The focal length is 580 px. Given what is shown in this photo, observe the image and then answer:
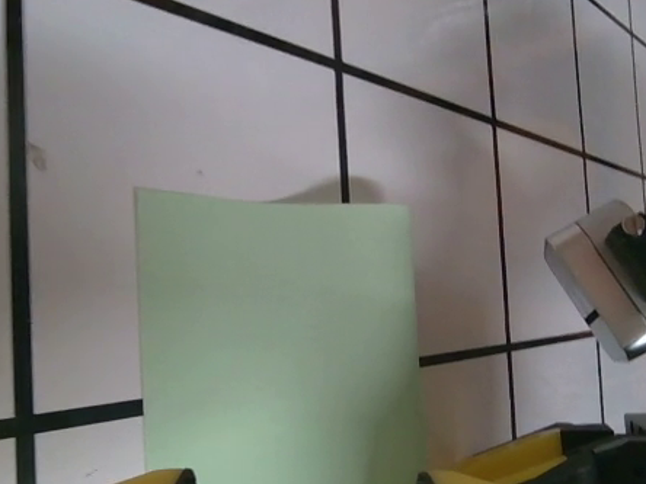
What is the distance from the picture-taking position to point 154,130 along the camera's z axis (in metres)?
0.141

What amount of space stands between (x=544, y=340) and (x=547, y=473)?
14.6 cm

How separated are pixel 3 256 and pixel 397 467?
13.9 cm

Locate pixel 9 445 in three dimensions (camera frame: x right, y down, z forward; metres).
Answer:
(-0.062, 0.040, 0.109)

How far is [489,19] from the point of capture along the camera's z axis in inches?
10.67

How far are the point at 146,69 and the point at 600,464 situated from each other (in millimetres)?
146

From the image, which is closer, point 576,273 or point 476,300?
point 576,273

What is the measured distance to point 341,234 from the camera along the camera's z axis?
0.184 metres

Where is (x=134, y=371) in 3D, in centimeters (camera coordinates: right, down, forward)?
(-4.4, 3.0, 12.9)

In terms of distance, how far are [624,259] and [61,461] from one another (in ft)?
0.491

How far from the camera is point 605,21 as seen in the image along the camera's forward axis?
383 millimetres

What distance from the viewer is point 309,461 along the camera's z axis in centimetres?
16.3

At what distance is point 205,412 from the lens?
14.1cm

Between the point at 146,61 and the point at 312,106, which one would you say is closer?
the point at 146,61

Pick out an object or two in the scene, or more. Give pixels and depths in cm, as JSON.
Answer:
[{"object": "strip", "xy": [272, 342], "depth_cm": 15.9}]

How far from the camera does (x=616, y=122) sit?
377 millimetres

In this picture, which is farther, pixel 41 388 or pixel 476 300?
pixel 476 300

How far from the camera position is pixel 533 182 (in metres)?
0.285
